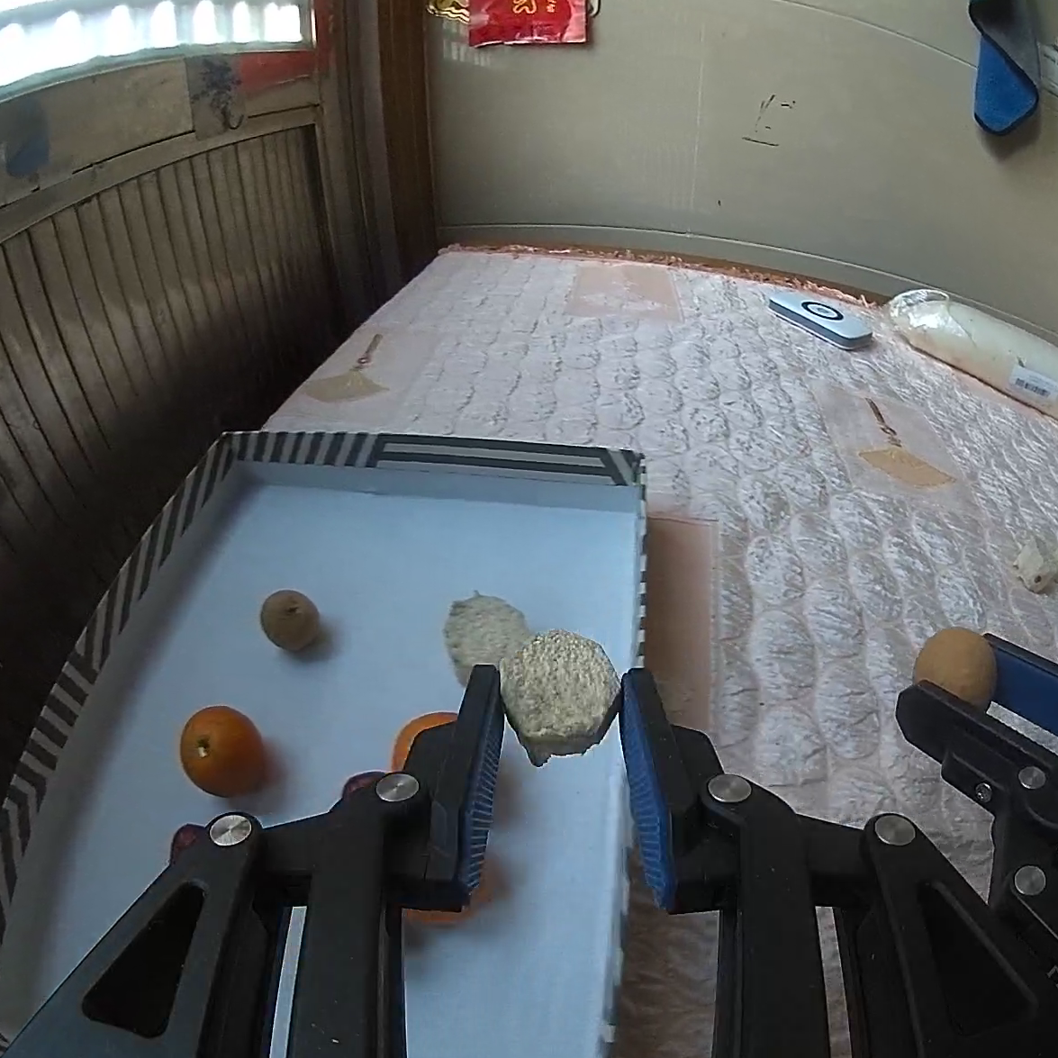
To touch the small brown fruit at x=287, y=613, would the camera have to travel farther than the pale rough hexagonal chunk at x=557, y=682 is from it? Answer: yes
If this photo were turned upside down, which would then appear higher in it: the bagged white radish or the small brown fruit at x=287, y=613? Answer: the small brown fruit
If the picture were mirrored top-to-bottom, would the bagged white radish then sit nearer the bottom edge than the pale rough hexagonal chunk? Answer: yes
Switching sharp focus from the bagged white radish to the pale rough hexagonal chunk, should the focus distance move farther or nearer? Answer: nearer
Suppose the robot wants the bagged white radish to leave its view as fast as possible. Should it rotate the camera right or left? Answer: left
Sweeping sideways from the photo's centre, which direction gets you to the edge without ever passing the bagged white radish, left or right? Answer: left
